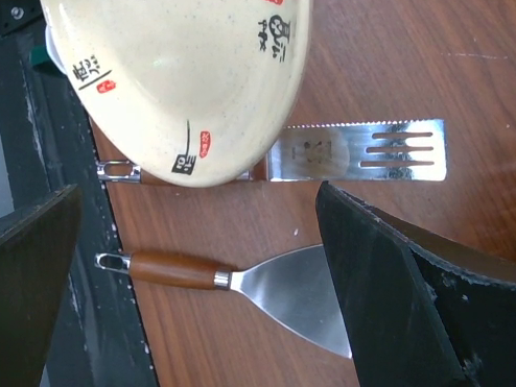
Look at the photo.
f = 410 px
**If the camera pans right, will the plate at pixel (178, 3) drift toward the middle of the frame?**
no

**Suppose I mirror this picture across its vertical axis. Would the plate at pixel (178, 3) then appear on the right or left?**
right

